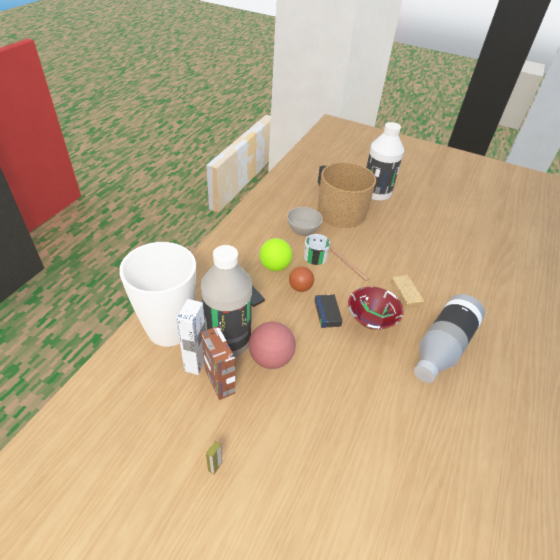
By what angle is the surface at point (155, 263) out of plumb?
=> approx. 5°
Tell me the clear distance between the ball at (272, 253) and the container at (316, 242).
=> approx. 30 mm
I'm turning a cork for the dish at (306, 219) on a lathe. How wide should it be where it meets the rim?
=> approx. 65 mm
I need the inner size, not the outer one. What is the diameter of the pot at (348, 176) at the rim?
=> approx. 99 mm
